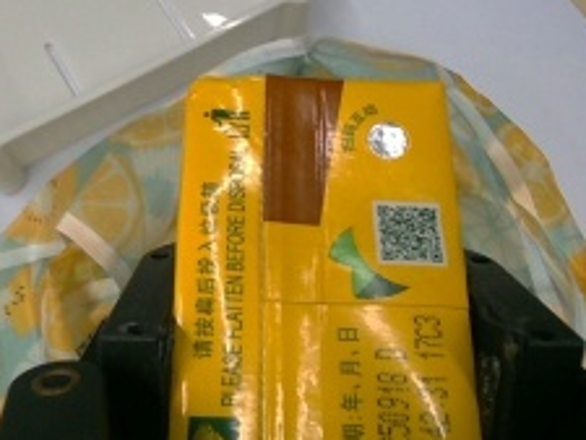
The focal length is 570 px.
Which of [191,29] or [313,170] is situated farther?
[191,29]

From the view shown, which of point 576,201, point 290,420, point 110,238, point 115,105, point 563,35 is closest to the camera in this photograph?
point 290,420

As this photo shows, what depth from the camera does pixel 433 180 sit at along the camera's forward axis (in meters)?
0.089

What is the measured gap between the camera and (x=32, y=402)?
2.45 inches

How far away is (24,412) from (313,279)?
0.136 feet

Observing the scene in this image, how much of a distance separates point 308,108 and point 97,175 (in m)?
0.131

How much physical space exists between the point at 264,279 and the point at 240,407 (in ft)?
0.059

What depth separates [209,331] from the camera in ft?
0.258

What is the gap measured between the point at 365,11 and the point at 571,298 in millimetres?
183

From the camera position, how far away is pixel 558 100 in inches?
12.42

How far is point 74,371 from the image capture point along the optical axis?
68 millimetres

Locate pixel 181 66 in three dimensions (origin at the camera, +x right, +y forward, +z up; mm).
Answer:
(-52, 263, 71)

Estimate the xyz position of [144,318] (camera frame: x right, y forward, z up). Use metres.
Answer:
(-0.020, 0.076, -0.014)

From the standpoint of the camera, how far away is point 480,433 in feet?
0.257

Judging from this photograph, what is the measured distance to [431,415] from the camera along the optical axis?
77mm

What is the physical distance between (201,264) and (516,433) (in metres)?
0.049

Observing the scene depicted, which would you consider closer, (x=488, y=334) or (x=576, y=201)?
(x=488, y=334)

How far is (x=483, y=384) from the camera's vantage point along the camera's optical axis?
8.0cm

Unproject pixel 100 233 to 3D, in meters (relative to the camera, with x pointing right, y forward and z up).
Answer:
(-0.067, 0.193, -0.005)

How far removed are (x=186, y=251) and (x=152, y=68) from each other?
188 millimetres

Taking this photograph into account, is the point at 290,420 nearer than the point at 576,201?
Yes

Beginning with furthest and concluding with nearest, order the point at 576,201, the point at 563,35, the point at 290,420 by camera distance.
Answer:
1. the point at 563,35
2. the point at 576,201
3. the point at 290,420

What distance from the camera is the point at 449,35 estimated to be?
320 mm
